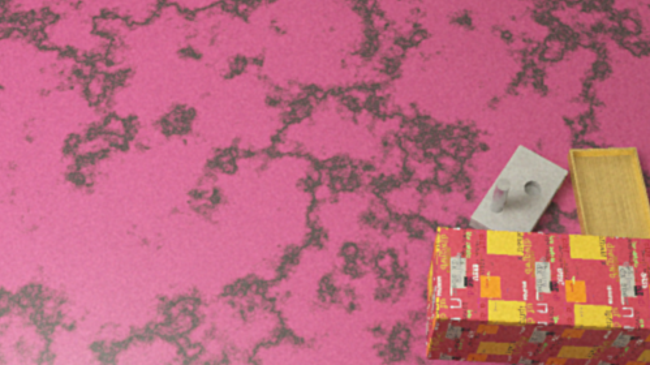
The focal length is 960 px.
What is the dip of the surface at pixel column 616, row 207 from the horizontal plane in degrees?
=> 0
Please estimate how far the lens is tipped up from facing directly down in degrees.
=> 29
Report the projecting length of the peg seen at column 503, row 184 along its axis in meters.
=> 0.033
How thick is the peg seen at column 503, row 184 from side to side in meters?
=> 0.010
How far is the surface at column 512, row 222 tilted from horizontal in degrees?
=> 0
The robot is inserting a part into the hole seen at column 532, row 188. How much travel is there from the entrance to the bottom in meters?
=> 0.007
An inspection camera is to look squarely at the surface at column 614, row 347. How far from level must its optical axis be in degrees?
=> 0
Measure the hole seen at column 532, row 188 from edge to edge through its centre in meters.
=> 0.013
